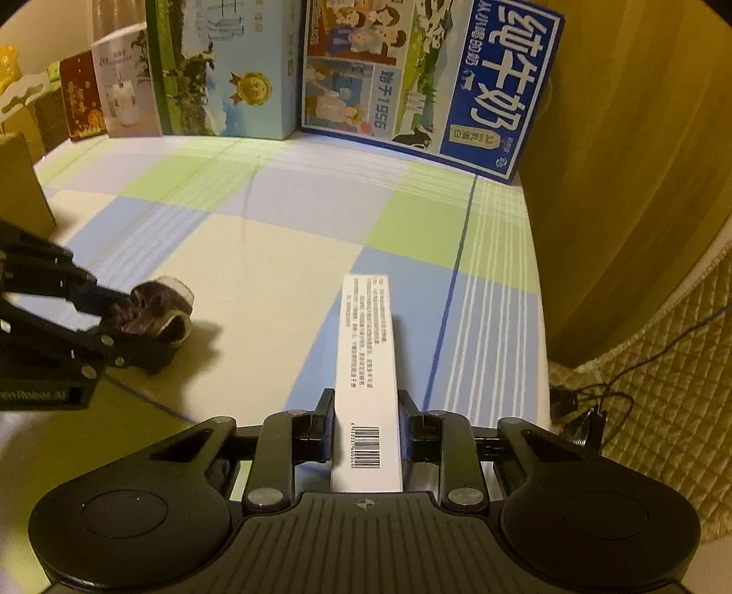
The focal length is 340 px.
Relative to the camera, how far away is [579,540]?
39mm

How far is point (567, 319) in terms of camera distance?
2.141 ft

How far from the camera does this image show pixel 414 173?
35.7cm

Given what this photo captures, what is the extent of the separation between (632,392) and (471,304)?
516 mm

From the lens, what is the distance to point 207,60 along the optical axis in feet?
0.98

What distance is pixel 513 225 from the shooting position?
32.0 cm

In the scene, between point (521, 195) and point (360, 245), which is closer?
point (360, 245)

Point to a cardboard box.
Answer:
[18,182]

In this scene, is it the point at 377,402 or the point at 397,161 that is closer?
the point at 377,402

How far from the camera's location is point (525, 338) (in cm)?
23.2

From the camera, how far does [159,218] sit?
0.28 m

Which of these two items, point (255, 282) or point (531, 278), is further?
point (531, 278)

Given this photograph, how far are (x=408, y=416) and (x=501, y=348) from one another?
142mm

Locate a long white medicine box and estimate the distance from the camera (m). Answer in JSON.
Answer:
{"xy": [366, 347], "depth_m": 0.144}

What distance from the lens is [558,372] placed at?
23.09 inches

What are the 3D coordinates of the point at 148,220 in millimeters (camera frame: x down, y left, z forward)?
(-93, 208, 274)

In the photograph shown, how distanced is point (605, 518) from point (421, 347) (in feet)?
0.58

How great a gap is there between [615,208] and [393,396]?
552mm

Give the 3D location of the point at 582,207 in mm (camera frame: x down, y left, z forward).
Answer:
(-178, -354, 459)
